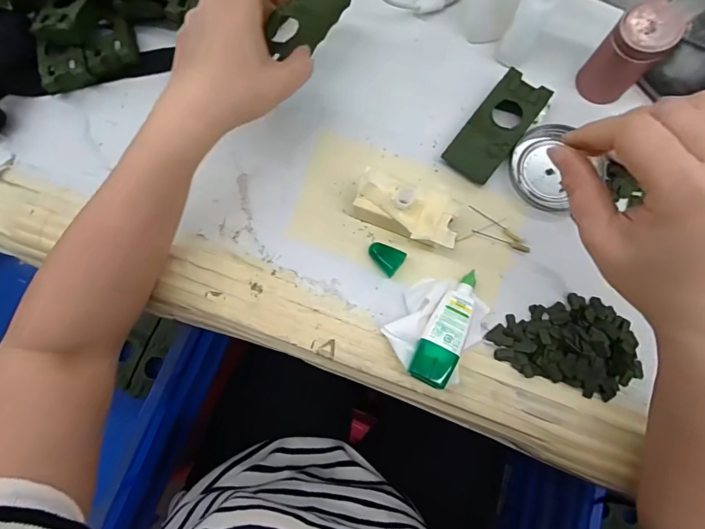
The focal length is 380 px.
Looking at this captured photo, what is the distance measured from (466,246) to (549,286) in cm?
7.6

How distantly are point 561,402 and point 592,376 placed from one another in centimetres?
3.1

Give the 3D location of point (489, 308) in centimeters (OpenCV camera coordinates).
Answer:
(11.4, 3.7, 31.9)

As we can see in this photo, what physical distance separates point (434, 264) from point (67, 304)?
278 mm

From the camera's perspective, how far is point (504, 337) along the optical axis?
31.7 centimetres

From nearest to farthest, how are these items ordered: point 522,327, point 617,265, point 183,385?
1. point 617,265
2. point 522,327
3. point 183,385

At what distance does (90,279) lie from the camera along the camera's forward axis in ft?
0.841

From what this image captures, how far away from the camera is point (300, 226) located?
13.42 inches

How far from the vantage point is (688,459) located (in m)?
0.231

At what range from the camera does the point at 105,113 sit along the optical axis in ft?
1.244

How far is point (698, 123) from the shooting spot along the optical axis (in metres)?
0.182

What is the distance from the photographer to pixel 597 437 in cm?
29.4

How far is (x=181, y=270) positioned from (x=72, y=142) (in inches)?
6.99

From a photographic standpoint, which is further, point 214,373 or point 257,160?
point 214,373

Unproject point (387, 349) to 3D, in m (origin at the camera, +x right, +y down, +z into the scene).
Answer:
(0.030, 0.071, 0.317)

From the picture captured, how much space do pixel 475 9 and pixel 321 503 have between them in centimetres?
47.6

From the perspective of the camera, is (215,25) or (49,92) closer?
(215,25)

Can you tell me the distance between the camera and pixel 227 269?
0.337 m

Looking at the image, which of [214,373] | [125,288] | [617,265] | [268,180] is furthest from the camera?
[214,373]

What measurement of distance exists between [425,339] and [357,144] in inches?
7.49

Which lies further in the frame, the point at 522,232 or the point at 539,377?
the point at 522,232

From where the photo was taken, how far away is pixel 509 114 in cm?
34.5

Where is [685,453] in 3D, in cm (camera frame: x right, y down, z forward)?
(20.1, 11.4, 23.2)
